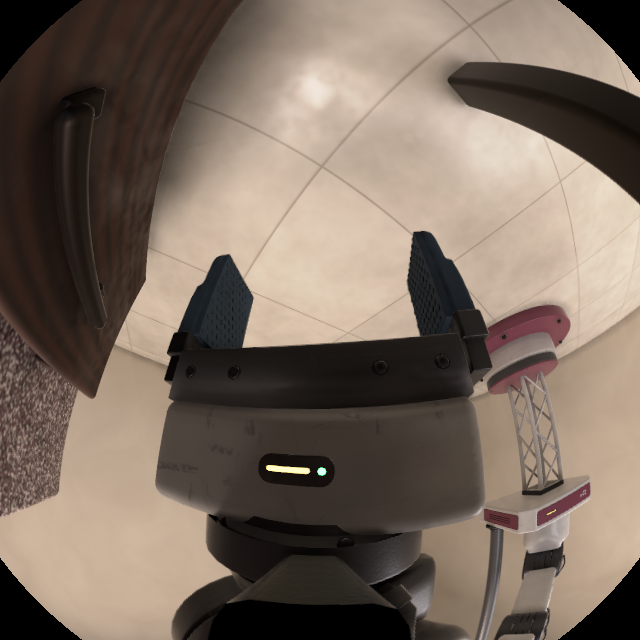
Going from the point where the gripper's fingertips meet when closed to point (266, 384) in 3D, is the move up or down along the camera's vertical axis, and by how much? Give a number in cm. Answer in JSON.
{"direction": "down", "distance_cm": 4.7}

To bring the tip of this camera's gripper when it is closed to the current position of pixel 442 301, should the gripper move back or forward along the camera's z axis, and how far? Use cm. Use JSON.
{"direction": "back", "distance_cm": 4.9}

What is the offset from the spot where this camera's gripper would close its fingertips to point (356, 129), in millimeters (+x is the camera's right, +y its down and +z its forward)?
(52, -251, 145)

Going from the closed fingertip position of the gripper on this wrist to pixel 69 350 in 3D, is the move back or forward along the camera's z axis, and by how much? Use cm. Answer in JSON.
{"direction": "back", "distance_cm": 2.0}

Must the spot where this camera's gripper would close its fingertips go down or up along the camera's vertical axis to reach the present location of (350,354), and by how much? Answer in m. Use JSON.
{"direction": "down", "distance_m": 0.039}

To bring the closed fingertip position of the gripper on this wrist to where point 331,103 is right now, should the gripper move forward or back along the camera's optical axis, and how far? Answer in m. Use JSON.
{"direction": "forward", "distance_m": 0.112}

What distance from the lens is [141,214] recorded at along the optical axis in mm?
167

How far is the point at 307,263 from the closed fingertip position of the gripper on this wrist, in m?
0.387

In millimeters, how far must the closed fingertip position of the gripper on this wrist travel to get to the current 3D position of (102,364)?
263

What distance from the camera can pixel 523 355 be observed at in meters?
0.614

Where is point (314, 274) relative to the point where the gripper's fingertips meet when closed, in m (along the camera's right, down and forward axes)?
(-0.014, -0.072, 0.401)

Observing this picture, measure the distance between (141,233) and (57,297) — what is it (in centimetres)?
13.5

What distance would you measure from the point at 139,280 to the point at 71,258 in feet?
0.682

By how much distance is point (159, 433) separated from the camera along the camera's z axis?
86.2 cm

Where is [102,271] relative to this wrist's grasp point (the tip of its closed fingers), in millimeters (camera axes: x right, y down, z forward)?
(-177, -10, 7)

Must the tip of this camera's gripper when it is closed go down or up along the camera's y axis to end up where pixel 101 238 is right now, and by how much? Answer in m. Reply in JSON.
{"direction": "up", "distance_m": 0.029}

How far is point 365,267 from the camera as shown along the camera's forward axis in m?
0.507

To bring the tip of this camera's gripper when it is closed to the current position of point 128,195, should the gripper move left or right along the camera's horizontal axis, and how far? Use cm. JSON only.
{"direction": "left", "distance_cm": 14.7}

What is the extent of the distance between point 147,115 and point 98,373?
24.9 cm

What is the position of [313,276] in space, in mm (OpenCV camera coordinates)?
(-15, -98, 535)
